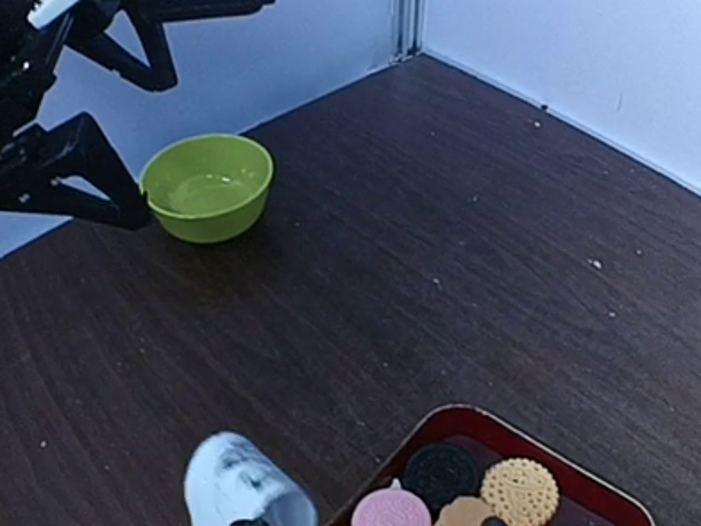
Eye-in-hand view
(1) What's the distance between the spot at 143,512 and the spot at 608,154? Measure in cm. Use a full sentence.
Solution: From the spot at 143,512 to the spot at 608,154 it is 55.1cm.
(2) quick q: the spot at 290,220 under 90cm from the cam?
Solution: Yep.
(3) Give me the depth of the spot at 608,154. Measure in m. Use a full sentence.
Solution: The spot at 608,154 sits 0.602m from the camera.
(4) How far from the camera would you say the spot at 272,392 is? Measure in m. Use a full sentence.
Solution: The depth of the spot at 272,392 is 0.405m.
